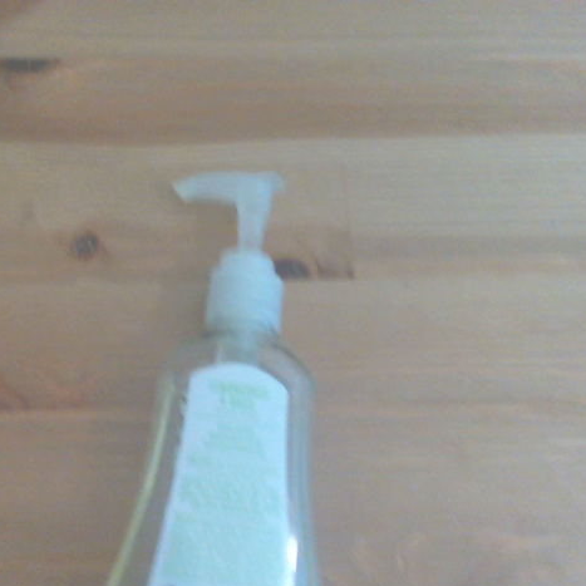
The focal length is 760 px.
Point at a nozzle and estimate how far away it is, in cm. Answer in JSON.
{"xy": [231, 191], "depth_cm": 31.2}
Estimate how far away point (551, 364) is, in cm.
30.0
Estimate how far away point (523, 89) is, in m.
0.330
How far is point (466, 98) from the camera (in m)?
0.329
